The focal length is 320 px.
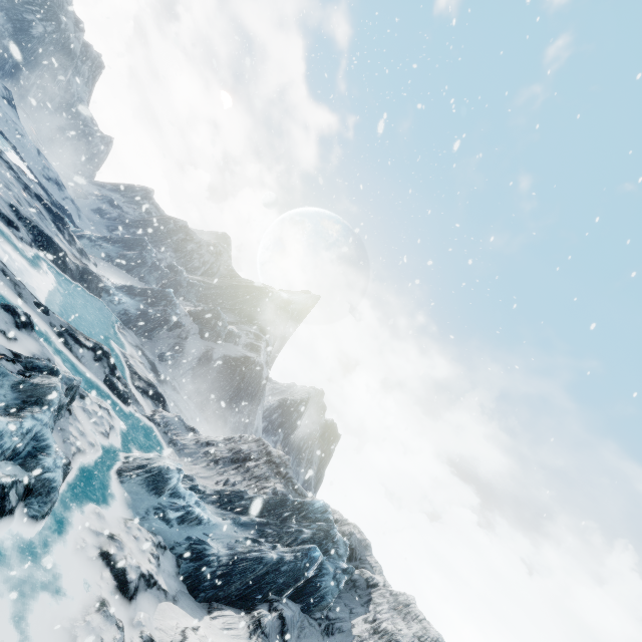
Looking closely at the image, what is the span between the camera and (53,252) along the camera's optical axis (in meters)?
23.9

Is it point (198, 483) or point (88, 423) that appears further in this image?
point (198, 483)

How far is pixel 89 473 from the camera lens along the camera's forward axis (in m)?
10.6

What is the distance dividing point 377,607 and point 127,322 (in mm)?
33229

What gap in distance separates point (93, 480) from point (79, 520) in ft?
8.16

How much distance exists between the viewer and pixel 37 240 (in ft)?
73.1

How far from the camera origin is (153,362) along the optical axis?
31.1m

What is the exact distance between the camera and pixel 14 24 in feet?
244

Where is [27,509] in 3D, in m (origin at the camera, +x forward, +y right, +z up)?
(6.84, -6.25, -4.01)

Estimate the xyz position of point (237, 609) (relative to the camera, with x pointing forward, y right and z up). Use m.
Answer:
(10.73, -2.80, -9.64)

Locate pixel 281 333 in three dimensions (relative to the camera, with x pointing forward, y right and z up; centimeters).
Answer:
(6688, -825, -261)

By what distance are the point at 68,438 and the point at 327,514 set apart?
12314mm

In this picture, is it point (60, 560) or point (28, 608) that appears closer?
point (28, 608)

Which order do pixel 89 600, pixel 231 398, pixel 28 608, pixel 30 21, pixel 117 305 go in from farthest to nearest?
pixel 30 21 > pixel 231 398 > pixel 117 305 > pixel 89 600 > pixel 28 608

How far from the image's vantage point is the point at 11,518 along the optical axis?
21.2 feet

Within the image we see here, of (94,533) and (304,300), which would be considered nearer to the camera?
(94,533)

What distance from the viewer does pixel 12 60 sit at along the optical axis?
76.1 metres

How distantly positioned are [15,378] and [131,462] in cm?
568

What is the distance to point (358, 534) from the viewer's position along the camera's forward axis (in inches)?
734

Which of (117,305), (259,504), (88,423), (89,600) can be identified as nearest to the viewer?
(89,600)

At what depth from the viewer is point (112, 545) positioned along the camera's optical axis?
8422mm

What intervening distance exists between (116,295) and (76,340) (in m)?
21.0

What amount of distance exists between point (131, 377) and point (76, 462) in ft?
44.5
